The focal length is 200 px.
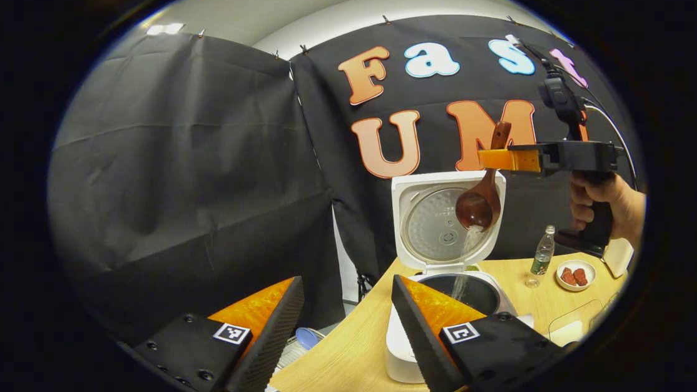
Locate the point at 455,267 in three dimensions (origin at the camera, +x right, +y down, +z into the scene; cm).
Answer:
(25.8, 19.2, 40.3)

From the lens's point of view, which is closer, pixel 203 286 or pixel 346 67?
pixel 203 286

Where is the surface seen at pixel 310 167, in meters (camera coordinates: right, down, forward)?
(-0.196, -0.166, 1.001)

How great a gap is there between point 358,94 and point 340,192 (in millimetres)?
587

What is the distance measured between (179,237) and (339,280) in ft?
3.355

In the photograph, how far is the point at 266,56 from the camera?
0.774 metres

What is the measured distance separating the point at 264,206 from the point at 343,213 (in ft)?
1.650

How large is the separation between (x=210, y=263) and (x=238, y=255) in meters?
0.112

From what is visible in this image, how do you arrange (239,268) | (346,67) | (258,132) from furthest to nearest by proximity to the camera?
(346,67)
(258,132)
(239,268)

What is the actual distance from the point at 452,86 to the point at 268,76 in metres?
0.863

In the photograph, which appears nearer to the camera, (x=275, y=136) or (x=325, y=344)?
(x=325, y=344)

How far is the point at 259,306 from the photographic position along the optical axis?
9.3cm

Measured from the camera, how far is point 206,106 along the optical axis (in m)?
0.508

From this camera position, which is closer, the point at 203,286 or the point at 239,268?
the point at 203,286

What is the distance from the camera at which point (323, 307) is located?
1.043 m

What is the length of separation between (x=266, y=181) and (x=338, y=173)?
41.7 centimetres

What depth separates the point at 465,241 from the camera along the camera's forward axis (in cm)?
38.1

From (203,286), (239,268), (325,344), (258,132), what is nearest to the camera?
(325,344)

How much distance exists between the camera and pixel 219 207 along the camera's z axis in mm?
545

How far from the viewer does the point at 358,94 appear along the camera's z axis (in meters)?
0.838

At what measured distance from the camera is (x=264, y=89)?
0.773m

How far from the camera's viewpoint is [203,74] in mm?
466

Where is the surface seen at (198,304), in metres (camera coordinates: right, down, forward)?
(-0.471, 0.390, 0.407)
